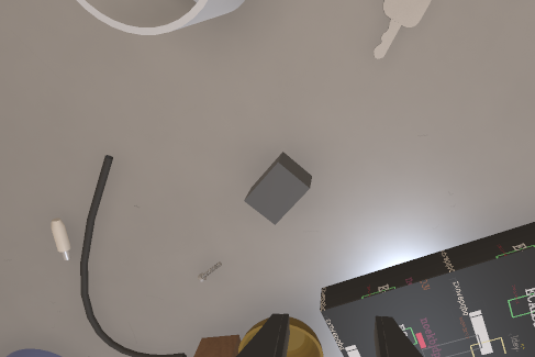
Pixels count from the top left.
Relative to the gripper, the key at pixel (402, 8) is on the right.
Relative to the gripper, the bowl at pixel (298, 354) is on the left.
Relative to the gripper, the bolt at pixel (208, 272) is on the left.
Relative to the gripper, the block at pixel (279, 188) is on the left.
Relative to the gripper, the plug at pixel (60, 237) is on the left.
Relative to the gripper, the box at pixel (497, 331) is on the right.
